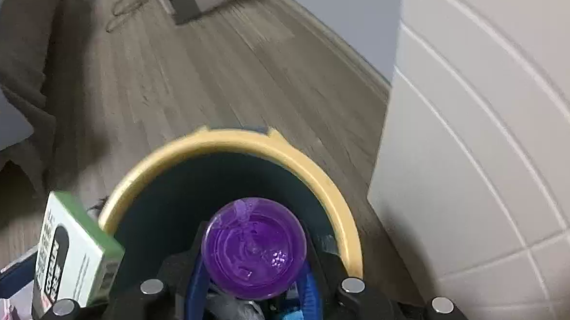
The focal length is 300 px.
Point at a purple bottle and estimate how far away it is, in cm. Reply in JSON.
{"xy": [255, 245], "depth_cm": 9.2}
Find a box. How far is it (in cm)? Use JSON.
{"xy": [77, 258], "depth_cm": 14.3}
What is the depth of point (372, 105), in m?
0.558
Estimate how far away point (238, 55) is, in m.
0.727
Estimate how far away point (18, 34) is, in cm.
74.8
